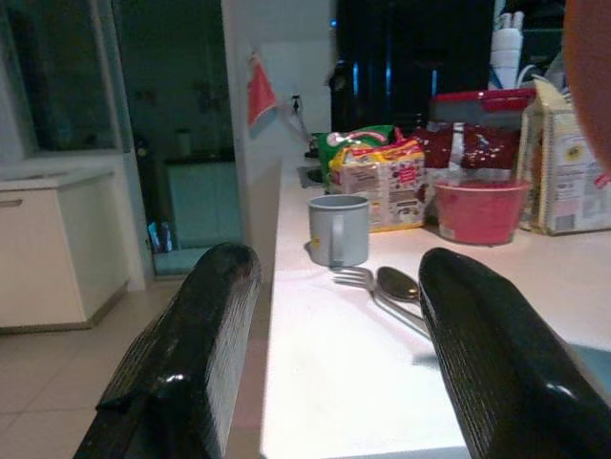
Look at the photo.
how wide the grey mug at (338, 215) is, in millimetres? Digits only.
71
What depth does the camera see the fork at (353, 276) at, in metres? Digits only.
0.443
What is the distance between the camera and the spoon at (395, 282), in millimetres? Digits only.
396
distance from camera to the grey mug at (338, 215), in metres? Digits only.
0.455
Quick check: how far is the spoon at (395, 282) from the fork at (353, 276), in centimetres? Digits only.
6.0
